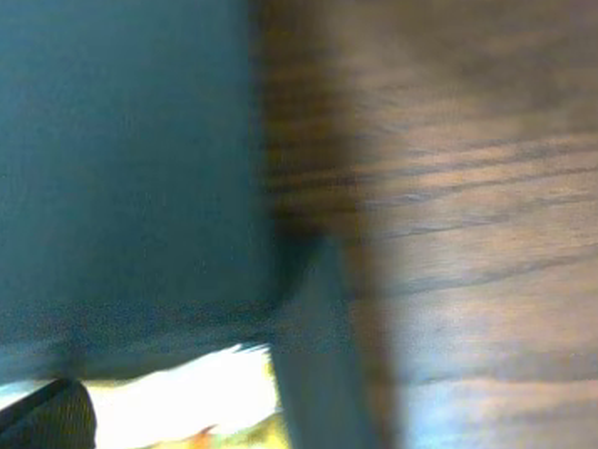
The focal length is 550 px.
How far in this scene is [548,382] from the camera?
16.4 centimetres

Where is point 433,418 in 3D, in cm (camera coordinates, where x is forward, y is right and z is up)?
(17.3, 4.4, -6.3)

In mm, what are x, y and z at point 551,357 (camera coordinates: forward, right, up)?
(162, 79, -42)

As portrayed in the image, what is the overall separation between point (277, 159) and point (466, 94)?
0.194 feet

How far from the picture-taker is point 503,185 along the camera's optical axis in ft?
0.51

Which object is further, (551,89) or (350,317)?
(350,317)

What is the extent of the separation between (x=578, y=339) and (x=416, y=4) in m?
0.11

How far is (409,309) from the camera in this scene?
16.8cm

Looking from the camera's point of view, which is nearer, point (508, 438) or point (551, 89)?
point (551, 89)

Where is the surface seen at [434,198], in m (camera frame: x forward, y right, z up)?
(0.160, 0.041, 0.008)

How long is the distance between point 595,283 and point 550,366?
0.03 meters

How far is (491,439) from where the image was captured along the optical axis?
0.17 metres

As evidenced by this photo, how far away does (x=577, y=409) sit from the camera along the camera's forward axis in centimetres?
16.4

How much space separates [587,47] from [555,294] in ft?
0.24

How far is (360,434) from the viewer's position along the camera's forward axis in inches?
6.99

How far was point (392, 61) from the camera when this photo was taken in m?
0.16

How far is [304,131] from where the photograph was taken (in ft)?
0.54

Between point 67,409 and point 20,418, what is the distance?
1.1cm

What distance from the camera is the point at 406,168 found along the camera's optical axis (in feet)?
0.53

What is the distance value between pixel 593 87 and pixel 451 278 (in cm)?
6.9
